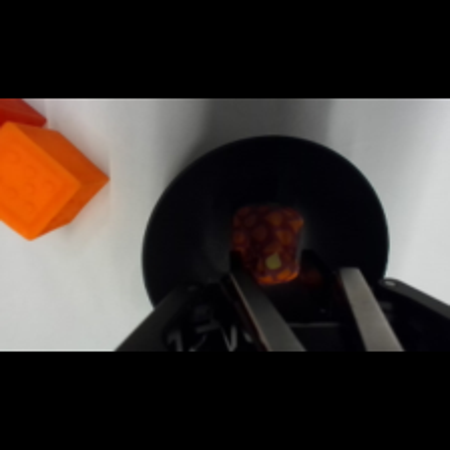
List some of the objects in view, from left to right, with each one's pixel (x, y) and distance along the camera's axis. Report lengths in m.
1. orange block: [11, 109]; 0.160 m
2. orange block: [45, 181]; 0.160 m
3. black bowl: [187, 240]; 0.208 m

